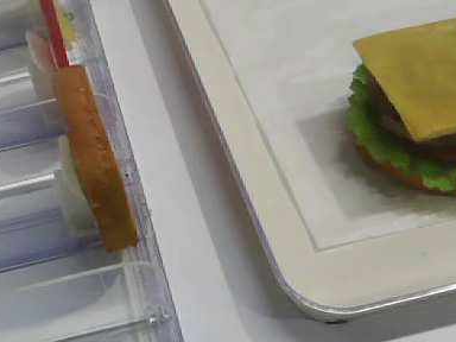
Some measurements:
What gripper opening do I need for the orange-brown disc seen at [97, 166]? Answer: 2.0 centimeters
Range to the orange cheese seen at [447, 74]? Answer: 31.9 centimeters
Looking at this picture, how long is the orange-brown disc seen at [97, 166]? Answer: 9.6 centimeters
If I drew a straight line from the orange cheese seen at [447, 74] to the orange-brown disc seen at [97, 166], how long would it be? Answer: 20.2 centimeters
